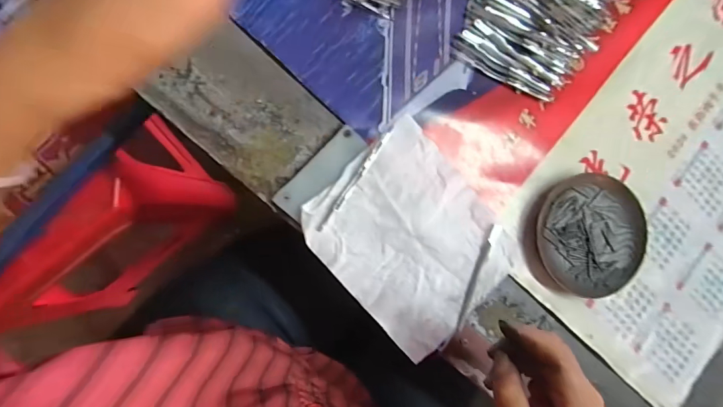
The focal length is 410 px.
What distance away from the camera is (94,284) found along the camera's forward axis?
0.927 meters

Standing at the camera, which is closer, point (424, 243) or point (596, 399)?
point (596, 399)

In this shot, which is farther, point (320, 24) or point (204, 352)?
point (320, 24)

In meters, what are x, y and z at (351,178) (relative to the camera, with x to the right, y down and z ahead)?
(-0.008, -0.022, 0.365)

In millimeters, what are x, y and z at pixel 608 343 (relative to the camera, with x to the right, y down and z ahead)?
(244, 138, 409)

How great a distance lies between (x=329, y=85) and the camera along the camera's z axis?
0.376m

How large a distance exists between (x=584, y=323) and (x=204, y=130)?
15.78 inches

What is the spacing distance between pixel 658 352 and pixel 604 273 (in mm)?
104

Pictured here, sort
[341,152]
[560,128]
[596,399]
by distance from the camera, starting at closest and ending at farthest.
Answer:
[596,399] → [341,152] → [560,128]

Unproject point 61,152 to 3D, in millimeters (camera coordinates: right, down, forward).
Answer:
(-354, -61, 490)

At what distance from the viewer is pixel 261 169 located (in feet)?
1.195

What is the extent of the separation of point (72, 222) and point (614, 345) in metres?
0.609

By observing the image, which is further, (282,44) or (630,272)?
(630,272)

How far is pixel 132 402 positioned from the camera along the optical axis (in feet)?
0.743

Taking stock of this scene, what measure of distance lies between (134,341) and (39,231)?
12.76 inches

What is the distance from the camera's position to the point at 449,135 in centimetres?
39.4

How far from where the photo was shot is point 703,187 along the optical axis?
452 mm

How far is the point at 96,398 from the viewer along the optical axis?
209mm

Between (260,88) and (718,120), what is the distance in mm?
513

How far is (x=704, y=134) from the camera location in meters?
0.482

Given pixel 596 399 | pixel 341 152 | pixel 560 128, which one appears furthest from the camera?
pixel 560 128

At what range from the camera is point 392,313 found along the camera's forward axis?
0.366 m
